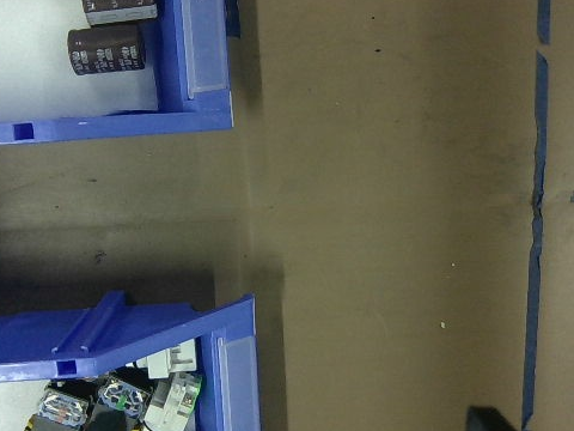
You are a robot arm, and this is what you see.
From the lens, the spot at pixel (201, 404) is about 0.412m away.
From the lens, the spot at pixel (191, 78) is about 0.350m away.
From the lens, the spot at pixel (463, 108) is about 0.438m away.
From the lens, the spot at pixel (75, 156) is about 0.416m away.
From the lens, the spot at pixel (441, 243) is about 0.454m away.
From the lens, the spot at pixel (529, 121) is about 0.445m away.
